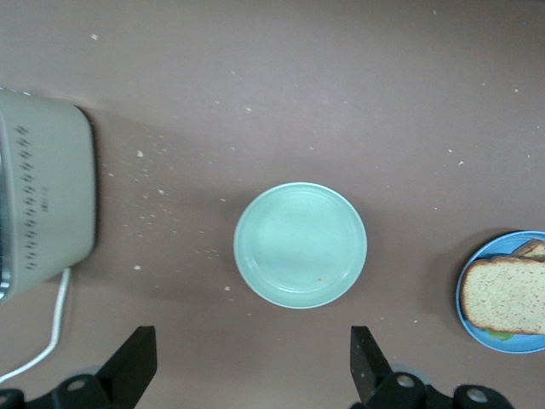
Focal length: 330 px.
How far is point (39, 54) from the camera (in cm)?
48.6
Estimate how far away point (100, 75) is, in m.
0.488
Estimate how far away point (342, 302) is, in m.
0.536
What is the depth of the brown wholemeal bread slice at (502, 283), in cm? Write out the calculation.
True size ≈ 10.9 cm
Endpoints: (502, 256), (502, 331)
Apparent size = 331 - 256 = 75 px
Distance = focal length × true size / apparent size = 330 × 10.9 / 75 = 48.0 cm
